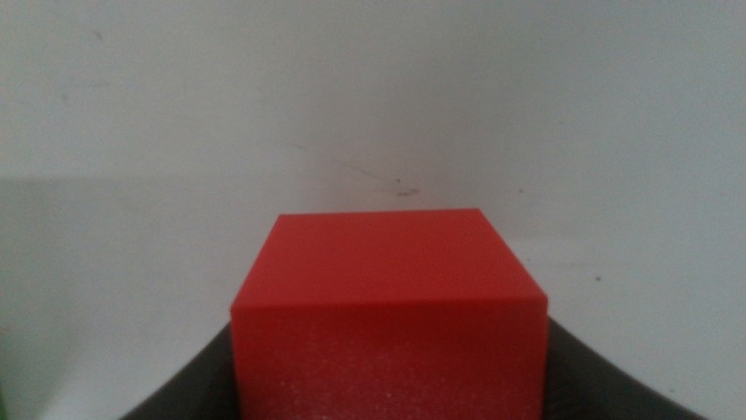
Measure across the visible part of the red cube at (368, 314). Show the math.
Actual span ≈ 5.2 cm
Opposite edges: (231, 314), (546, 314)
Apparent span = 546 − 231 = 315 px
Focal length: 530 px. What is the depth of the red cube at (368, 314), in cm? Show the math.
Depth = focal length × actual span / apparent span = 530 × 5.2 / 315 = 8.7 cm
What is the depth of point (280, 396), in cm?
8.9
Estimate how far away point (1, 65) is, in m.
0.14
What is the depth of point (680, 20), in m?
0.16
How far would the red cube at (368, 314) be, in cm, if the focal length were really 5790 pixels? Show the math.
Depth = focal length × actual span / apparent span = 5790 × 5.2 / 315 = 95.6 cm
